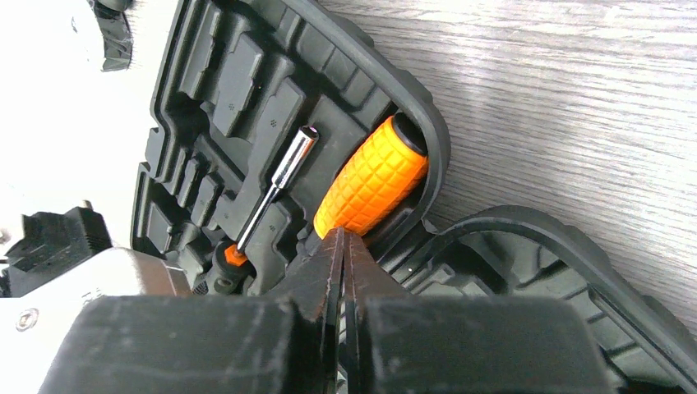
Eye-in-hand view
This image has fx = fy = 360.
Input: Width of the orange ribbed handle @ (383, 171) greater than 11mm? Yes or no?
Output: Yes
